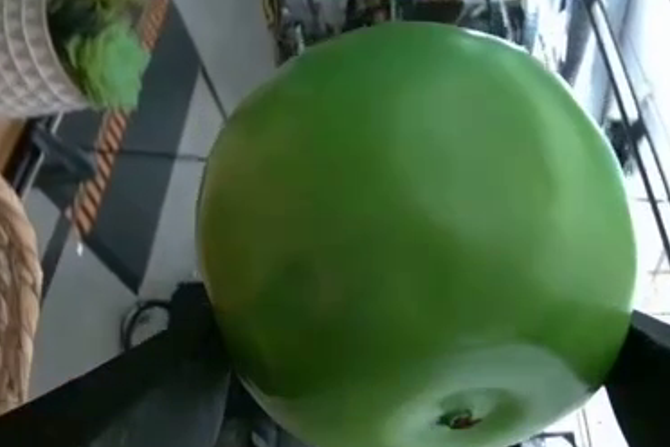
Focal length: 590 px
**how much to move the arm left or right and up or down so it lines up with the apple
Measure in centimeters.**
left by 0.4 and up by 2.7

